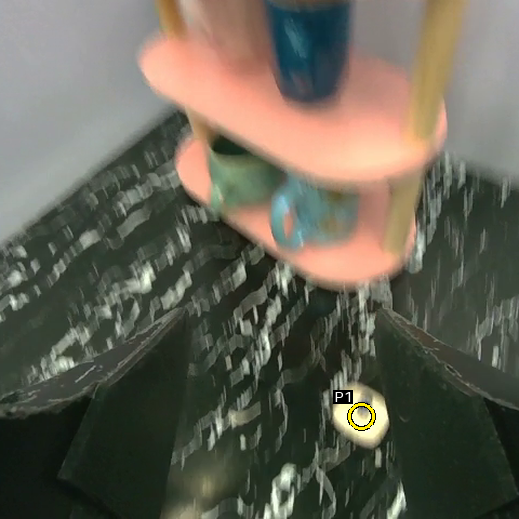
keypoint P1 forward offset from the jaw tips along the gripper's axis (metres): 0.07
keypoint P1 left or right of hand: right
